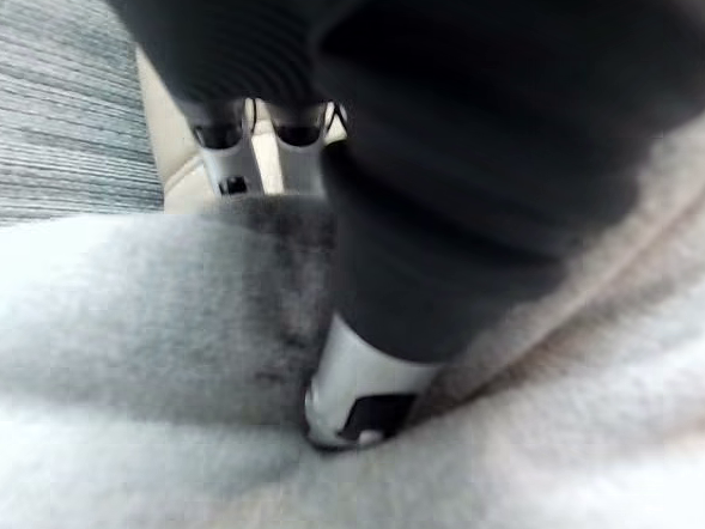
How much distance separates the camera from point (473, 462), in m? About 0.074 meters
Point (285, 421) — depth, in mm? About 101 millimeters
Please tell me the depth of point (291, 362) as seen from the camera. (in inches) About 4.0 inches
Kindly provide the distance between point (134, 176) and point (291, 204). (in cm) About 33.8 centimeters
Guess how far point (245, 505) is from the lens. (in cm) About 8.2 centimeters
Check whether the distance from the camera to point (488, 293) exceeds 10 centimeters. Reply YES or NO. NO
